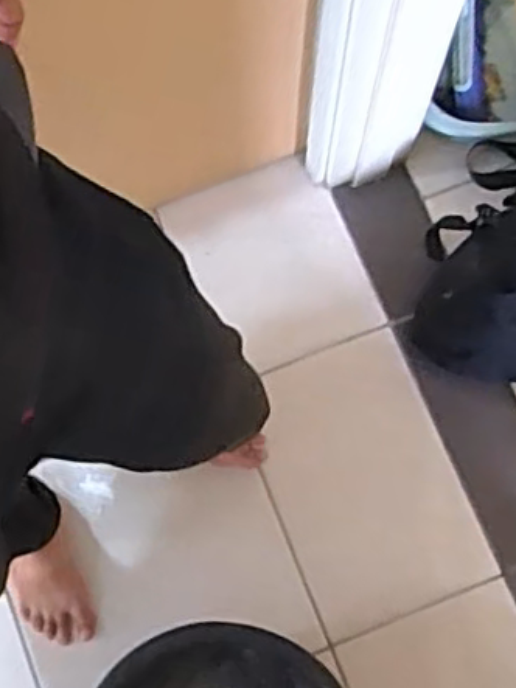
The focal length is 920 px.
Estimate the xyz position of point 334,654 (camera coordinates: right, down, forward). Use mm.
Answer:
(106, 432, 1262)

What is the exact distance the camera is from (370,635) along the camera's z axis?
4.186 ft

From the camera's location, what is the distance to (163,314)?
0.573m

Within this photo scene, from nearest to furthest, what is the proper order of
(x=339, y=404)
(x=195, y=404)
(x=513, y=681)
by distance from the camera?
(x=195, y=404) → (x=513, y=681) → (x=339, y=404)

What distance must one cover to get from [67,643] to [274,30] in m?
0.858

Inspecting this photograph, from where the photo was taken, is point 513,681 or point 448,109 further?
point 448,109

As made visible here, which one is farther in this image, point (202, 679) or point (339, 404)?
point (339, 404)

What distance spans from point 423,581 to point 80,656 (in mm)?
493

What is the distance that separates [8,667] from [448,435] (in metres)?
0.702

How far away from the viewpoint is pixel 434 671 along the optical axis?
1.259m

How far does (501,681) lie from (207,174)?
818 millimetres

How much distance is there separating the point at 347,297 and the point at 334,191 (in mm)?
188

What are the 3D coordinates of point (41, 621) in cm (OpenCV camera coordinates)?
(-30.3, 38.9, 126.5)

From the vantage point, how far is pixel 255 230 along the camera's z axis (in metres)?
1.429

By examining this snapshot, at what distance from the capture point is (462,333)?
130.7cm

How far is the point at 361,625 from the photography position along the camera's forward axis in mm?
1279

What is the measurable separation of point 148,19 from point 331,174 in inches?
16.88

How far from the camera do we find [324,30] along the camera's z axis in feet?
3.810

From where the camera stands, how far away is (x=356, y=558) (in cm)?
130.2

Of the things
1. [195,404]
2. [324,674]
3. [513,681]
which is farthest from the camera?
[513,681]

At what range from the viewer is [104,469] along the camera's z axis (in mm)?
1305

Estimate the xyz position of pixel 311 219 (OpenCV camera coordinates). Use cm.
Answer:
(8.3, -19.2, 143.2)

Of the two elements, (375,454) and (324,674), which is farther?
(375,454)
